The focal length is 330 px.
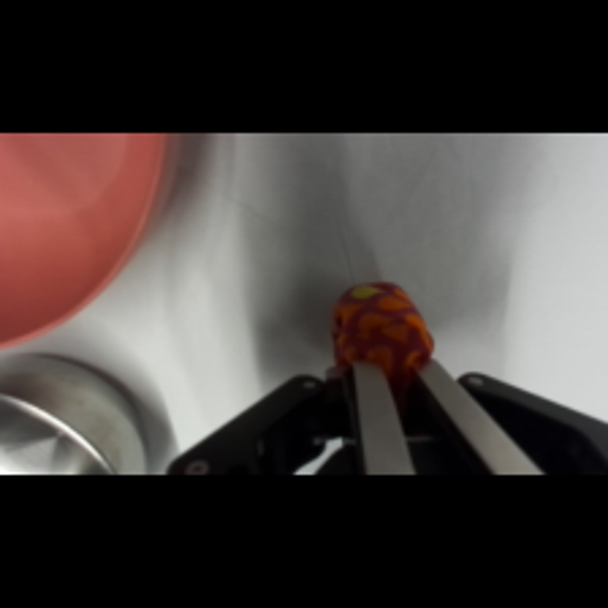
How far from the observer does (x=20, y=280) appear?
13.4 centimetres

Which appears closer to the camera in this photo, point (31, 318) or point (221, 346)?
point (31, 318)

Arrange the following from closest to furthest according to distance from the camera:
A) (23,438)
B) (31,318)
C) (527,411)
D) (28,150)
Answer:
(527,411) → (31,318) → (28,150) → (23,438)

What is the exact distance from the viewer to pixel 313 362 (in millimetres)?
176

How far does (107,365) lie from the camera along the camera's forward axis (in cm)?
17.6

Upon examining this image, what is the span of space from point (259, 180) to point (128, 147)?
0.183 ft

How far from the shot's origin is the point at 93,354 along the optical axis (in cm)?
17.4

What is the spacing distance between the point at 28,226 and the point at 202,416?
125mm

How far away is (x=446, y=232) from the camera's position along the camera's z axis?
0.156 meters

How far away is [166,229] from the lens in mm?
154

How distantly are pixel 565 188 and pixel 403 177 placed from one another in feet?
0.247

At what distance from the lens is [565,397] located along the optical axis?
0.607ft

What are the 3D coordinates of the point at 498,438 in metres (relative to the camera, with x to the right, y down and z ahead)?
(0.045, 0.031, 0.077)

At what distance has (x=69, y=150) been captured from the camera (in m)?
0.140

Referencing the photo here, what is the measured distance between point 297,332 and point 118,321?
92 mm

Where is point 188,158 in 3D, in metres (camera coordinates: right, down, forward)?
(-0.051, -0.066, 0.144)

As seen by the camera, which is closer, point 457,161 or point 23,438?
point 457,161

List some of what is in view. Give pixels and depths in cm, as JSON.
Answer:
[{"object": "matte pink bowl", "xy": [69, 223], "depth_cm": 14.7}]
